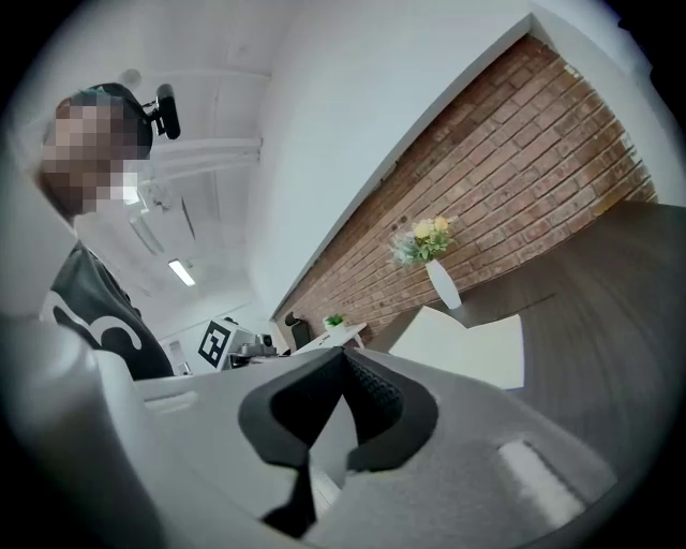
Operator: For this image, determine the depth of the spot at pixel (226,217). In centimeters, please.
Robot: about 232.6 cm
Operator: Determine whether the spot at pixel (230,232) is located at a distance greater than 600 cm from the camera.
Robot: no
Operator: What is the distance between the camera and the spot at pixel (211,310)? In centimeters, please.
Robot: about 335.2 cm
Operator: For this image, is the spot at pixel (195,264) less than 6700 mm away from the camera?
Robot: yes
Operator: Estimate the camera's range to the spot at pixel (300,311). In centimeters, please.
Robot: about 223.6 cm
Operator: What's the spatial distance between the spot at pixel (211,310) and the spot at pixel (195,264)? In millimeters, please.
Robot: about 1278 mm
